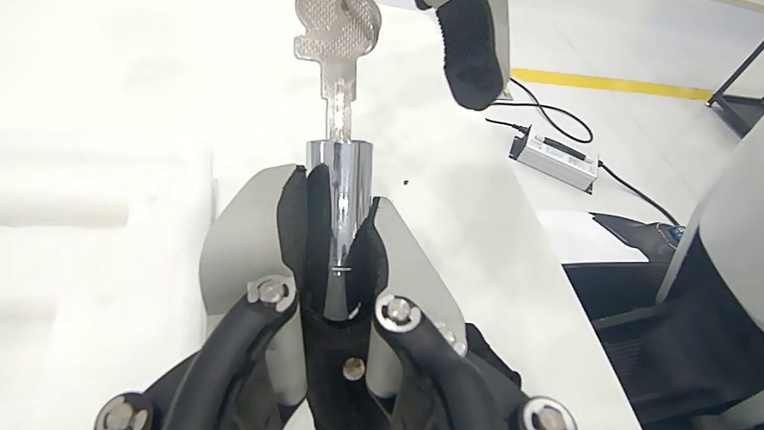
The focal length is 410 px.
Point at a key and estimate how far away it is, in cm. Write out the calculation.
Location: (339, 20)
Edges: (294, 50), (367, 53)
Apparent span = sqrt((367 - 294)^2 + (53 - 50)^2) = 73 px
Actual span: about 2.2 cm
Depth = focal length * actual span / apparent span = 410 * 2.2 / 73 = 12.4 cm
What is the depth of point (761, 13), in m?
3.038
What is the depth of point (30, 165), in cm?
25.9
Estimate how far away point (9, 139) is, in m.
0.262
